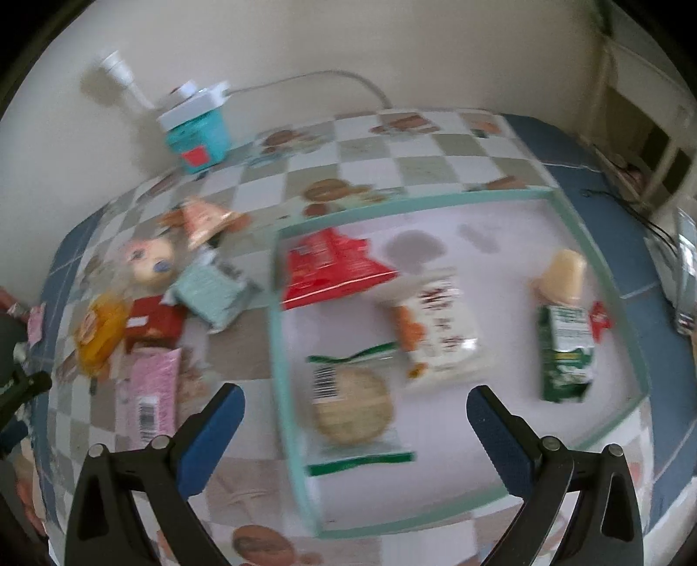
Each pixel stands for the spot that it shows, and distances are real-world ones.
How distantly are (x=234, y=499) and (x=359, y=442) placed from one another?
4.47 inches

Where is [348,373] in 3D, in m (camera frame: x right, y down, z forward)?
(-0.003, 0.041, 0.163)

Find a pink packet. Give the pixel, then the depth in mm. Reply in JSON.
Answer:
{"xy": [152, 392], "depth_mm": 158}

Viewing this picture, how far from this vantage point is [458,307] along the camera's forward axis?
0.578 ft

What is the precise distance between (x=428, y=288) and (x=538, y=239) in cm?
14.7

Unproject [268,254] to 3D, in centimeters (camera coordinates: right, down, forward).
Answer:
(-8.1, -5.0, 24.2)

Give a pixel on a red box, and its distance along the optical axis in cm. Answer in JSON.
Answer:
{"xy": [152, 325], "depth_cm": 19.5}

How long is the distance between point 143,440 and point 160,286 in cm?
16.0

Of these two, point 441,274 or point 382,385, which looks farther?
point 441,274

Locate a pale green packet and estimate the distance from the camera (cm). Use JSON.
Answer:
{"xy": [214, 291], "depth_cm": 19.6}

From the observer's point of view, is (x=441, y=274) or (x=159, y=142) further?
(x=159, y=142)

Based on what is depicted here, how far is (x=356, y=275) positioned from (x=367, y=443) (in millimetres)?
105

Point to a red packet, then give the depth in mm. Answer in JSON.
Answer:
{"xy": [330, 268], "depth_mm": 169}

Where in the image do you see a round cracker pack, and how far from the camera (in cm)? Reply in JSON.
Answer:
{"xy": [350, 407], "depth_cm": 15.3}

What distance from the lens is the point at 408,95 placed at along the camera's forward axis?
33.8cm

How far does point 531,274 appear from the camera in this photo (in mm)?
201

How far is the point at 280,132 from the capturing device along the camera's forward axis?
35.4 centimetres

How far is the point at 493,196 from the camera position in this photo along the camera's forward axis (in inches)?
8.52

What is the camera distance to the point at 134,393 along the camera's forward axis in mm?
154

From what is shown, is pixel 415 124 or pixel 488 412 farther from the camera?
pixel 415 124

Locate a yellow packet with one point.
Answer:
[102,330]

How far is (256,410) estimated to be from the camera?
0.18m

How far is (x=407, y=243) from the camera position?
8.91 inches
